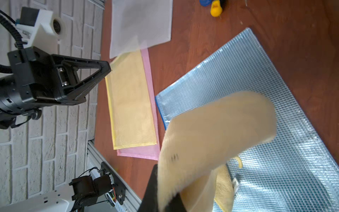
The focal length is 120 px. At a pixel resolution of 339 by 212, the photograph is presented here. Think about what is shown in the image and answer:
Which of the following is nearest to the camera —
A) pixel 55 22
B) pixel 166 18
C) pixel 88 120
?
pixel 55 22

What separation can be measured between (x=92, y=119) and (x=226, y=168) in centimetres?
71.7

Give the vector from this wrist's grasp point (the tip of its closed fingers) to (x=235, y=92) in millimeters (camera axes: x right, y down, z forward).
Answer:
(124, -72, 120)

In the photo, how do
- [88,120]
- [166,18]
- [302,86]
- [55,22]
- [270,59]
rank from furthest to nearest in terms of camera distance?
[88,120], [166,18], [55,22], [270,59], [302,86]

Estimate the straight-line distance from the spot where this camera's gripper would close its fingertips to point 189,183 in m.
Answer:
0.02

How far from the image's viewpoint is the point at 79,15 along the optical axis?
0.57 m

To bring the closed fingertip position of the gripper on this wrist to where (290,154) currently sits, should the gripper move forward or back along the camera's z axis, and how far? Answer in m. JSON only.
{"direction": "forward", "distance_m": 0.076}

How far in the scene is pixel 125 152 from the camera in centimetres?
44.4

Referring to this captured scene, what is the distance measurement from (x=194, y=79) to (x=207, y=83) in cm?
3.1

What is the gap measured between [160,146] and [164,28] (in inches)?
12.02

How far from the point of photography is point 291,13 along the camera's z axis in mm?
171

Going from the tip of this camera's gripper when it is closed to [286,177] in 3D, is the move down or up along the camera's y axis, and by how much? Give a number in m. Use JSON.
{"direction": "down", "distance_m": 0.048}

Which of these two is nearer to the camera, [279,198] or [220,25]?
[279,198]

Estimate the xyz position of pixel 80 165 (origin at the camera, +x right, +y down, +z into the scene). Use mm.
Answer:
(-491, 331, 690)

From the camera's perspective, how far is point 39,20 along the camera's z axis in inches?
7.68

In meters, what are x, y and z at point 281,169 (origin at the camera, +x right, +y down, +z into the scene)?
(0.174, 0.090, 0.176)

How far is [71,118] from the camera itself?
0.62 m

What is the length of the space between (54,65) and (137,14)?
0.31 m

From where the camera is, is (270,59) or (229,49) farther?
(229,49)

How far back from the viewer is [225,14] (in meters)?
0.23

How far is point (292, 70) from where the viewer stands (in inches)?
6.70

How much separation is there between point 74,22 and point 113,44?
0.26m

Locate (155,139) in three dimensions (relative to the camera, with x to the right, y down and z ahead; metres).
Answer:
(-0.027, 0.094, 0.343)

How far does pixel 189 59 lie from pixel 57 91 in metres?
0.26

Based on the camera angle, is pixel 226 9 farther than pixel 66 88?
Yes

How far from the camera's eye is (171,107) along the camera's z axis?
30.9 centimetres

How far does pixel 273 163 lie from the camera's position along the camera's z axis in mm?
182
